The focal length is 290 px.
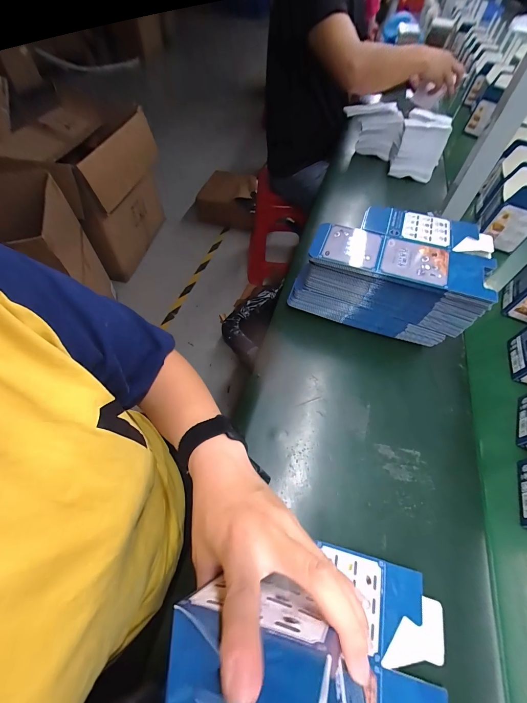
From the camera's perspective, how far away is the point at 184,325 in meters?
1.47

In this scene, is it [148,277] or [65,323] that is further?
[148,277]

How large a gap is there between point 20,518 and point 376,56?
3.052ft

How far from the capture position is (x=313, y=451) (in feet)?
1.23

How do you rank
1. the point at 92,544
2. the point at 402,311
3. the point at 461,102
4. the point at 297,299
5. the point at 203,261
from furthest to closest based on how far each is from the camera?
the point at 203,261, the point at 461,102, the point at 297,299, the point at 402,311, the point at 92,544

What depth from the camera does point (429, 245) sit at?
39.6 centimetres

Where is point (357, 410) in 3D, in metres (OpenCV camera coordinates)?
(0.133, 0.083, 0.403)

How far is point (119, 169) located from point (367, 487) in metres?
1.37

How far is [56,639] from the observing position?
0.17 m

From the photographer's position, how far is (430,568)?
0.30 metres

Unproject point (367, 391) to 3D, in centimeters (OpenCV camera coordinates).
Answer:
(15.1, 5.8, 41.7)

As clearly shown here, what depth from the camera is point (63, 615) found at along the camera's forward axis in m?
0.17

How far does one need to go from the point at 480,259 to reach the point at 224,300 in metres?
1.14

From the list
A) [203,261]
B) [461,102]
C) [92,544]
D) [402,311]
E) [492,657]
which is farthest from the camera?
[203,261]

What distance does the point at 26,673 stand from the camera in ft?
0.51

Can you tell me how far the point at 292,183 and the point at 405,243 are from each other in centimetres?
79.3

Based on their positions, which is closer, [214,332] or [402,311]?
[402,311]

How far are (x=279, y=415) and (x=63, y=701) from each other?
0.29 m

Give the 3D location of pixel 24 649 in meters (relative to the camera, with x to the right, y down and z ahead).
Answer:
(-0.132, 0.165, 0.159)

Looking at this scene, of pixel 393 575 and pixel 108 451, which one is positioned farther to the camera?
pixel 393 575

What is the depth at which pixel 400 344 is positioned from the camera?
45.7cm

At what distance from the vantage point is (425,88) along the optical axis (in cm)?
76.3

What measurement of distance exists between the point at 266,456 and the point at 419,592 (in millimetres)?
204
